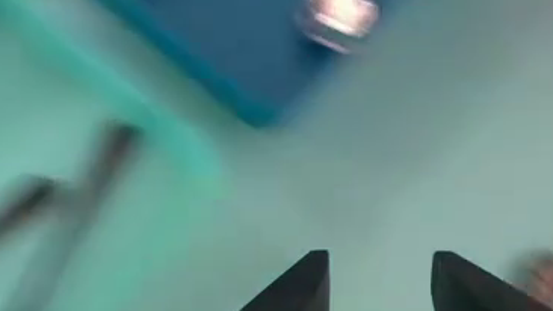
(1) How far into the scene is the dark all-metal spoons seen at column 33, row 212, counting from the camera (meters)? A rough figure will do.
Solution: approx. 0.28 m
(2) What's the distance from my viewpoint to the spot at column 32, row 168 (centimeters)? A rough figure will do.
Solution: approx. 29 cm
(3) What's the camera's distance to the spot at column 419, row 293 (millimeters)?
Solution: approx. 287 mm
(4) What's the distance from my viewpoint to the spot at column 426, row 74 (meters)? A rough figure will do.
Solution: approx. 0.32 m
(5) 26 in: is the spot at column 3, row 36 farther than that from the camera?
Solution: no
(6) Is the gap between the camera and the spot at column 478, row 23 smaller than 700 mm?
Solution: yes
